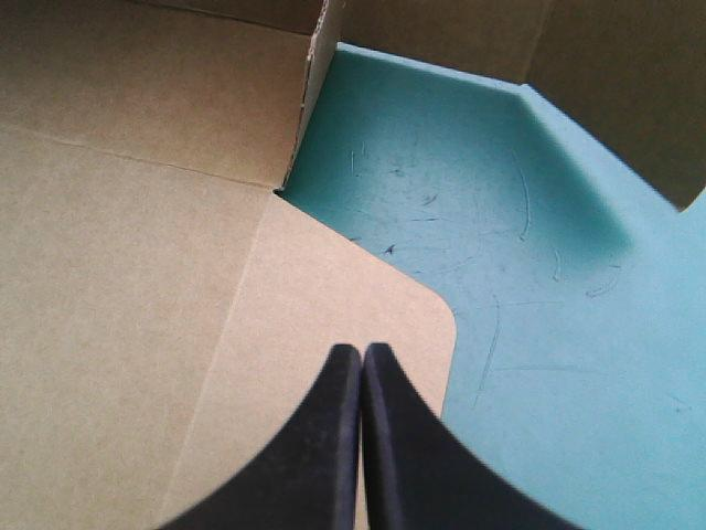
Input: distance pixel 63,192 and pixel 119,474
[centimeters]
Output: 13 cm
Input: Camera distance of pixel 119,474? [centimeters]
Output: 22 cm
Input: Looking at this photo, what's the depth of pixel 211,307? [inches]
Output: 9 in
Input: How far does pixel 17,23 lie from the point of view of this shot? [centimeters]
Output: 30 cm
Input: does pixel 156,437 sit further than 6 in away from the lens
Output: yes
